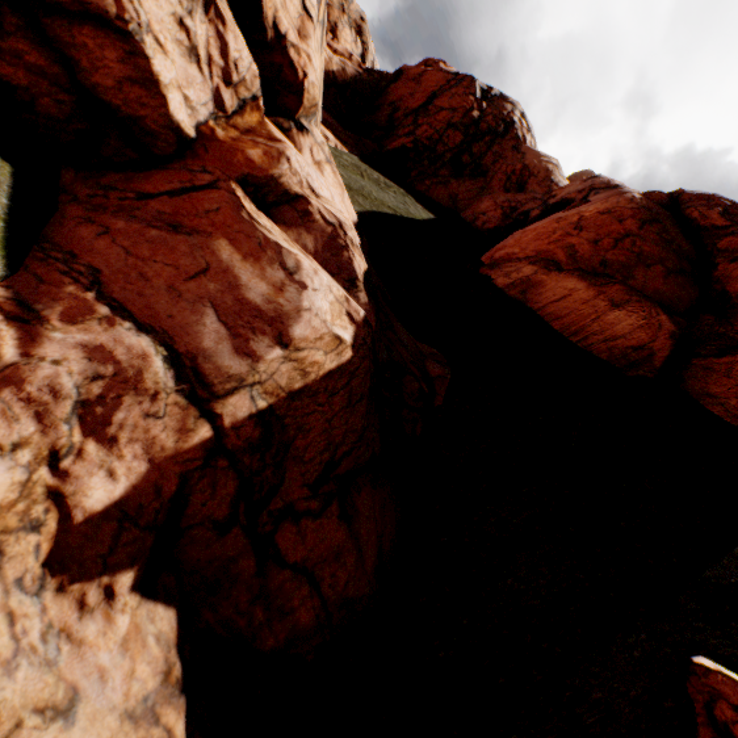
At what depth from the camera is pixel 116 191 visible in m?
7.80

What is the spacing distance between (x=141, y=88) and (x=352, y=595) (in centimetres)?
972

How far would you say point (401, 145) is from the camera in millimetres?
28686

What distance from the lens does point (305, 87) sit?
12.2 meters

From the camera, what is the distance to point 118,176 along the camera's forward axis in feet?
26.5

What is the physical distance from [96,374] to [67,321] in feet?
3.13

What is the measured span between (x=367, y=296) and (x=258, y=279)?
2627 mm

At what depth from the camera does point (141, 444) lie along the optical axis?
18.1 feet

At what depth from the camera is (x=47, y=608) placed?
437cm

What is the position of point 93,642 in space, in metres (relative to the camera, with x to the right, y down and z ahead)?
(-2.82, 2.81, 4.51)

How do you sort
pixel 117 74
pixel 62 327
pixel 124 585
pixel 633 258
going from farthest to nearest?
pixel 633 258 → pixel 117 74 → pixel 62 327 → pixel 124 585

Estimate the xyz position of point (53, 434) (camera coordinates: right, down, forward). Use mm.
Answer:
(-3593, 730, 4917)

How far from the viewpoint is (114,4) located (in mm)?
7090

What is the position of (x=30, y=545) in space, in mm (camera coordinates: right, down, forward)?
(-3426, 1782, 4430)

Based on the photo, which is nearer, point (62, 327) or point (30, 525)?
point (30, 525)

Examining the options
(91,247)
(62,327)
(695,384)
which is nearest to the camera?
(62,327)

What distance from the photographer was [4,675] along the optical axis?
3767 millimetres

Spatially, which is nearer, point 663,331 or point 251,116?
point 251,116

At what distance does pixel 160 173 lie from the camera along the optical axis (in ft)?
26.6

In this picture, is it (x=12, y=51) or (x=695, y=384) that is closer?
(x=12, y=51)

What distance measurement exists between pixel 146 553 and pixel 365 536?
367 centimetres

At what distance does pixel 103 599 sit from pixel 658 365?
1606 centimetres

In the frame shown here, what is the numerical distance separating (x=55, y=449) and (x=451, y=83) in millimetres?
36827
